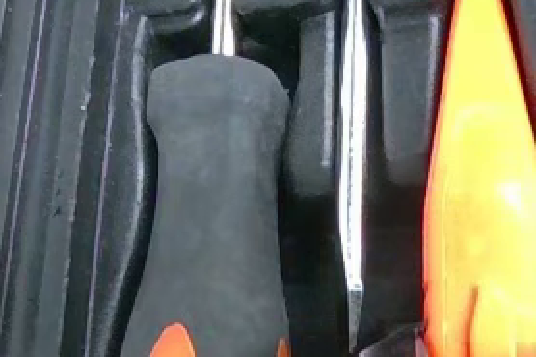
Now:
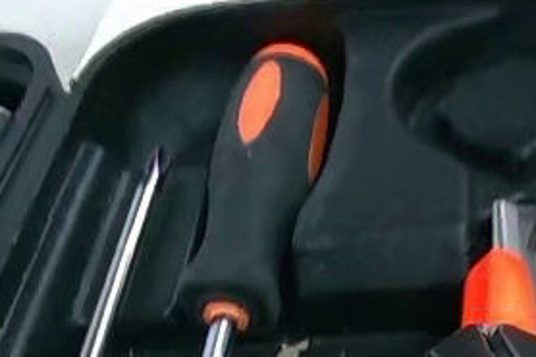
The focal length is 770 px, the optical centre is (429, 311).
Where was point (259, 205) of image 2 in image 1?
out of view
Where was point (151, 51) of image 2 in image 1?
out of view
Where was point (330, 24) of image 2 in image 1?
out of view
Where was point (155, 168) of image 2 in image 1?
out of view
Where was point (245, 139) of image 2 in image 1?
out of view
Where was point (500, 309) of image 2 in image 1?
out of view
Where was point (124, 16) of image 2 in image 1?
out of view
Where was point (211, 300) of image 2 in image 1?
out of view
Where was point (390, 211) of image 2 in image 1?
out of view
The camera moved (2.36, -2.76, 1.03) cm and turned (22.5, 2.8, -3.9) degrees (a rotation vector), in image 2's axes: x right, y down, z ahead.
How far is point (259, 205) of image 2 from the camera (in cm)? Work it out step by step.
Same point in image 1: out of view, so can't triangulate
Depth ≈ 15.3 cm
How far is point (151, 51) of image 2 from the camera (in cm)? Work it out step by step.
Same point in image 1: out of view, so can't triangulate
Depth ≈ 19.2 cm
